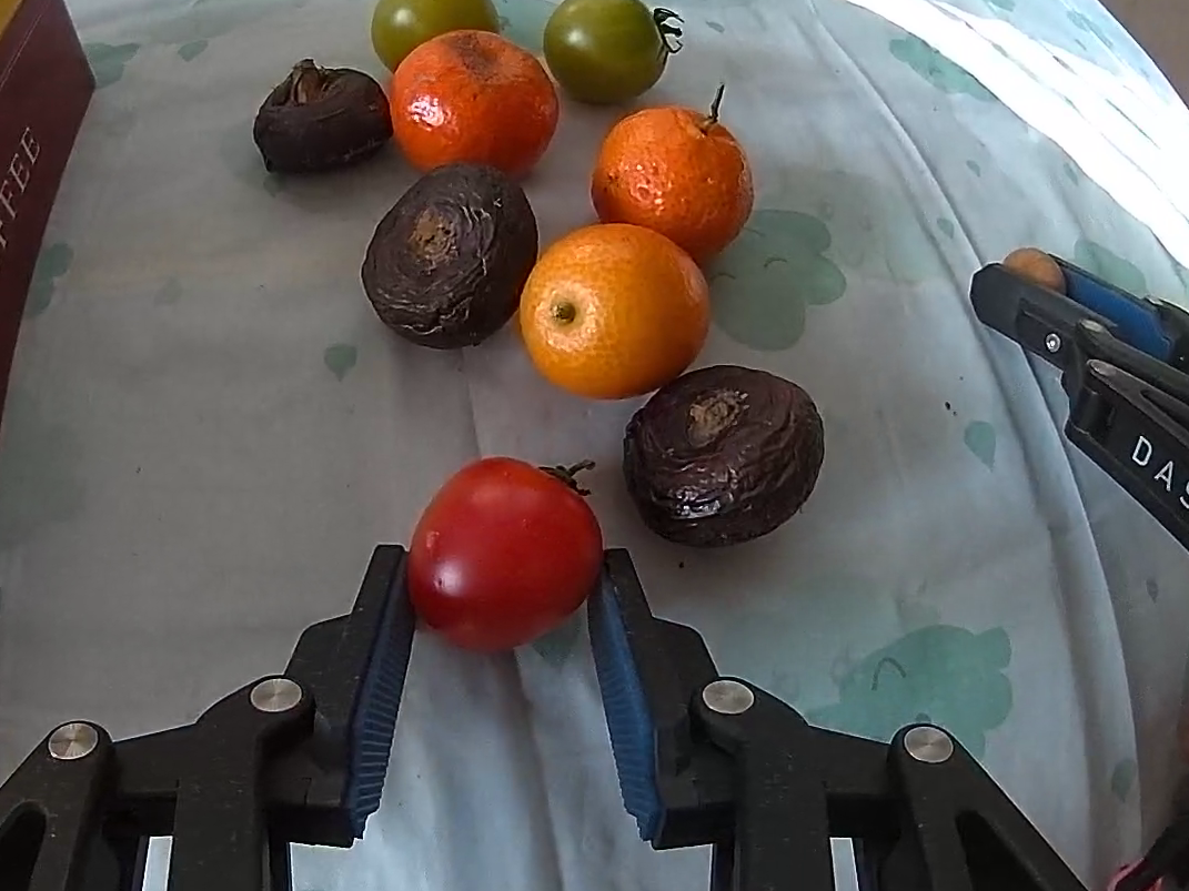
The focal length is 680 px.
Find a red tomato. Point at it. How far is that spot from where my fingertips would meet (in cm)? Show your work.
Where the fingertips would meet: pixel (496, 567), depth: about 13.1 cm
Red tomato: pixel (504, 550), depth: about 10.4 cm
Forward = object depth - fingertip depth = 10.4 - 13.1 = -2.7 cm
Right of the fingertips: about 0.1 cm
Down from the fingertips: about -1.0 cm
Distance = sqrt(forward^2 + right^2 + down^2) = sqrt((-2.7)^2 + 0.1^2 + (-1.0)^2) = 2.9 cm
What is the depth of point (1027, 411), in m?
0.157
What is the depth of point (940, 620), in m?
0.130
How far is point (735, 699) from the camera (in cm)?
7.6
